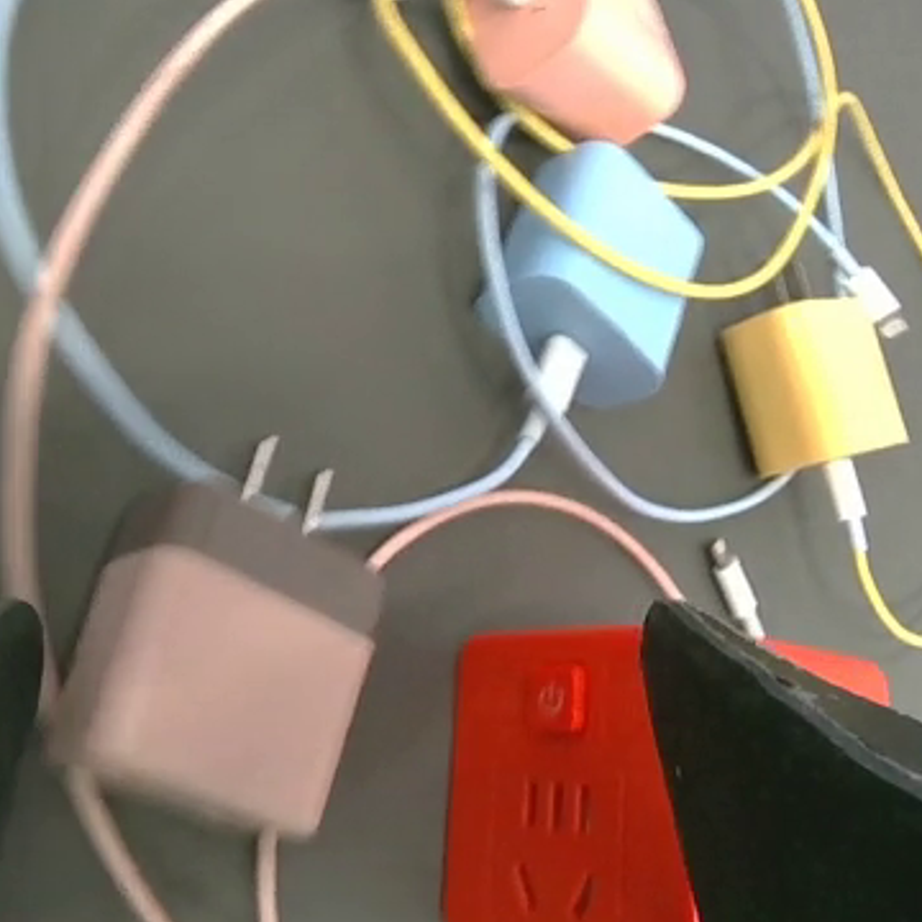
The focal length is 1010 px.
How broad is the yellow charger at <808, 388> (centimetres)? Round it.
4 centimetres.

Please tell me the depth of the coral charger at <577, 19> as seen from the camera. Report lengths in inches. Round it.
8 inches.

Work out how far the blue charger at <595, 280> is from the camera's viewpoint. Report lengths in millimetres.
210 millimetres.

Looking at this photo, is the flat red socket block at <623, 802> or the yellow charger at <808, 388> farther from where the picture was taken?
The yellow charger.

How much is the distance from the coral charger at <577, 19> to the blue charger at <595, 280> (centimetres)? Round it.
5 centimetres.

